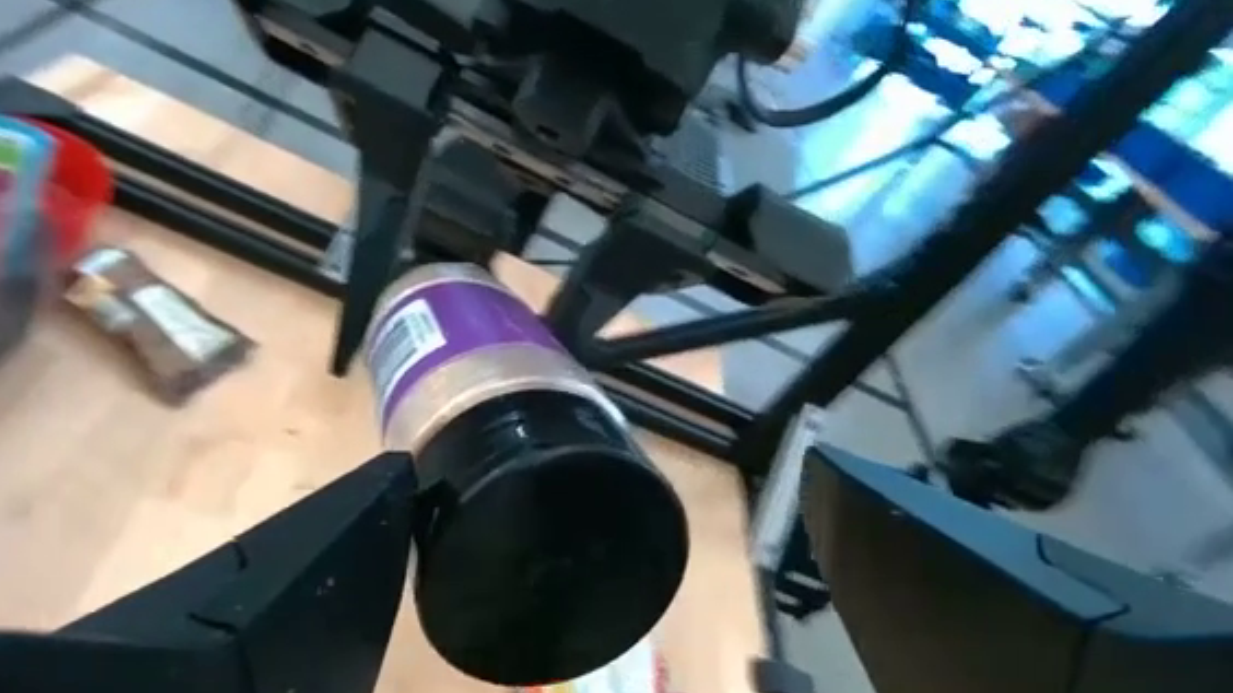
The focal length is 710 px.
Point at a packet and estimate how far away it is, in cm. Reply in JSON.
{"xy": [186, 348], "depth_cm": 48.4}
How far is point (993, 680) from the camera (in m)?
0.07
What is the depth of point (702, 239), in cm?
18.9
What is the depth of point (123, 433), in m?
0.43
